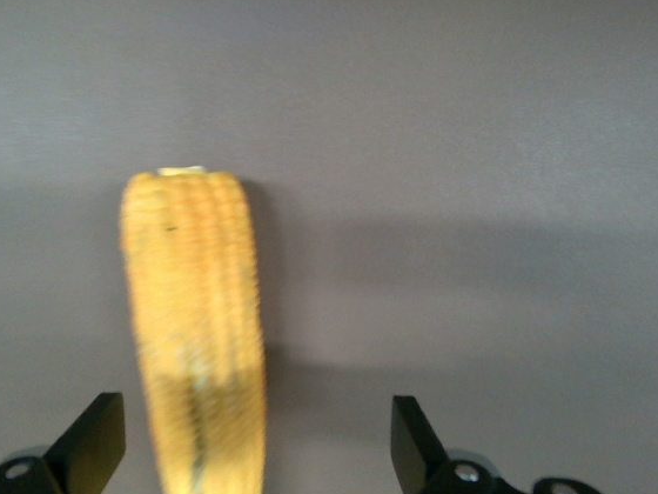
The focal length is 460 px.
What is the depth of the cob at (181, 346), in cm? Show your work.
Actual size ≈ 4.5 cm
Edge pixels: (137, 351), (263, 339)
Size in pixels = √((263 − 137)² + (351 − 339)²) = 127 px
Depth = focal length × actual size ÷ size in pixels = 460 × 4.5 ÷ 127 = 16.3 cm
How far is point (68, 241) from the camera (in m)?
0.205
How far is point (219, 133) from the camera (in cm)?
19.7
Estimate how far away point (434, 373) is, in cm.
20.6
